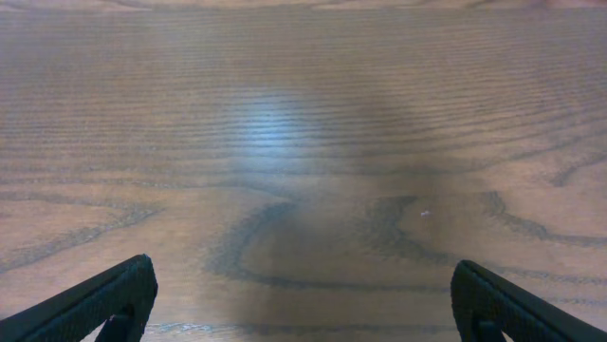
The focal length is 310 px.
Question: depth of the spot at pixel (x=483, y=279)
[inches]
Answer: 3.1 inches

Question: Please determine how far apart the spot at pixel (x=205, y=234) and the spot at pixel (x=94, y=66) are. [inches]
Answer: 6.3 inches

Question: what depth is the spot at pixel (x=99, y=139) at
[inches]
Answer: 8.0 inches

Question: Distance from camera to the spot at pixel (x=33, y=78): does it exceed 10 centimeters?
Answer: Yes

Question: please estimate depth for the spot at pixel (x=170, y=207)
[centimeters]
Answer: 18.5 centimeters

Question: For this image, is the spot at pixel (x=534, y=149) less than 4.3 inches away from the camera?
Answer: No

